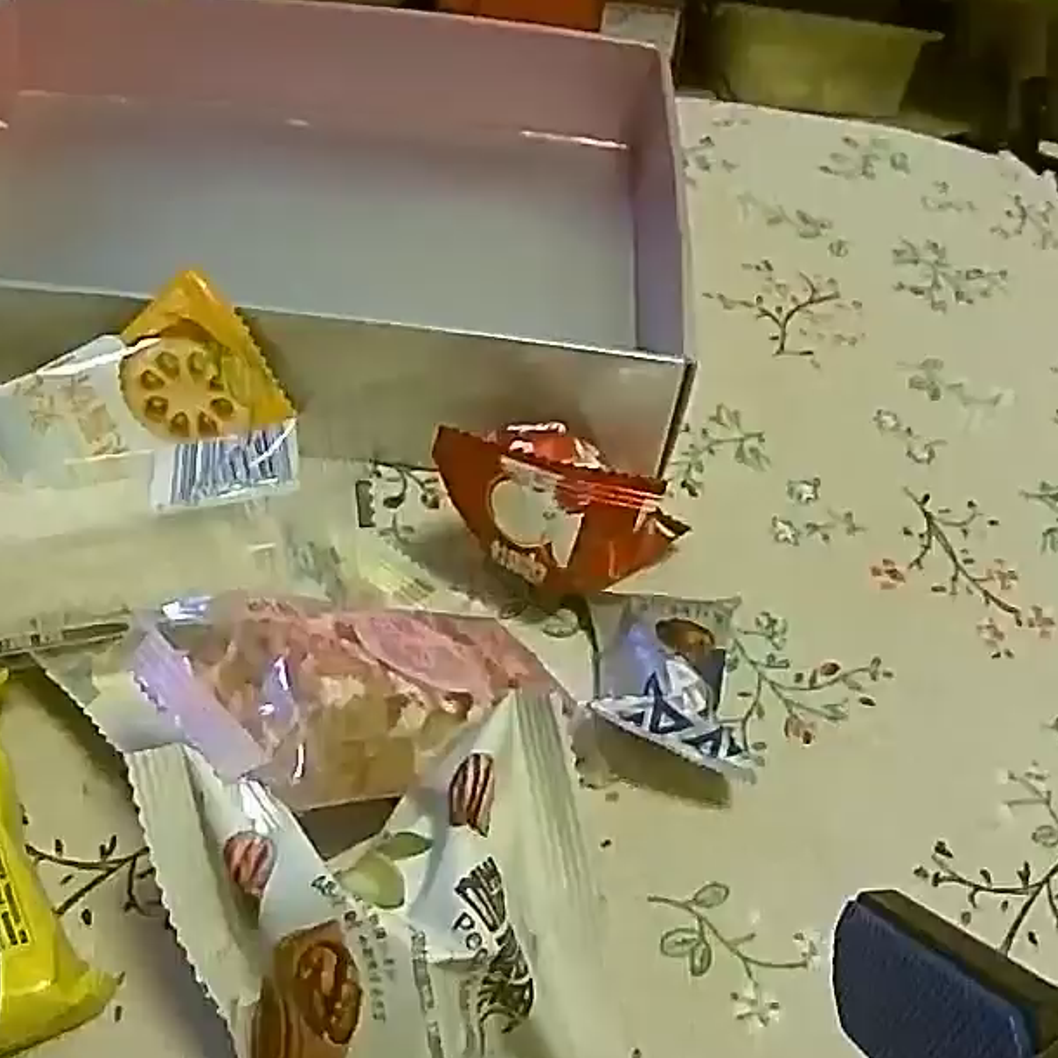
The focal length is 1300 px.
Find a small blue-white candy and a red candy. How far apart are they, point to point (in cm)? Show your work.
Small blue-white candy: pixel (670, 680), depth ≈ 27.0 cm
Red candy: pixel (557, 507), depth ≈ 28.1 cm
Gap in the image plane ≈ 4.4 cm
Depth gap = 28.1 - 27.0 = 1.1 cm
Total distance = √(gap in the image plane² + depth gap²) = √(4.4² + 1.1²) = 4.5 cm
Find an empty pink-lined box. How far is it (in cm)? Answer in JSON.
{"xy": [288, 186], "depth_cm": 42.8}
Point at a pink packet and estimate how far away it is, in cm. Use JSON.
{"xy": [358, 692], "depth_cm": 22.4}
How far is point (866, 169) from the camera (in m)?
0.47
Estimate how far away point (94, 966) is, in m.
0.24
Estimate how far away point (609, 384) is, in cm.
30.8
